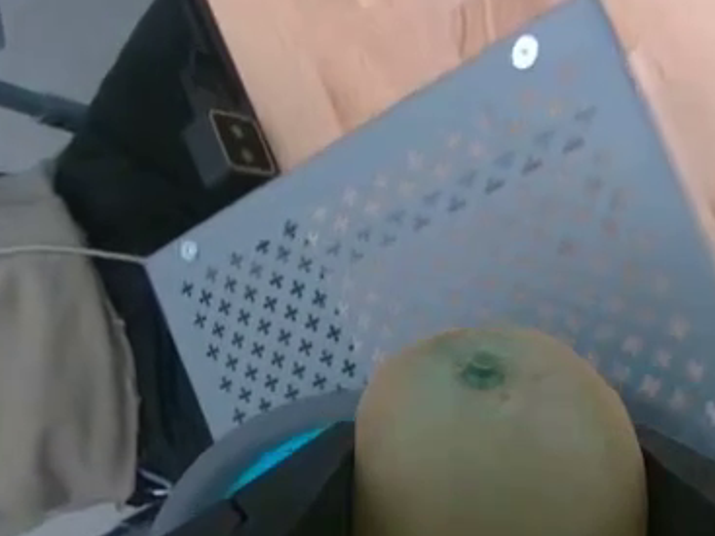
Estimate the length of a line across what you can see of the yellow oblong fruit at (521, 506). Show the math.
Actual span: about 4.1 cm
Endpoints: (355, 506), (645, 506)
Apparent span = 645 - 355 = 290 px
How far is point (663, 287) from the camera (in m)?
0.212
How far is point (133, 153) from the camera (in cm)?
64.5
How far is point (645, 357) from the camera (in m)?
0.217
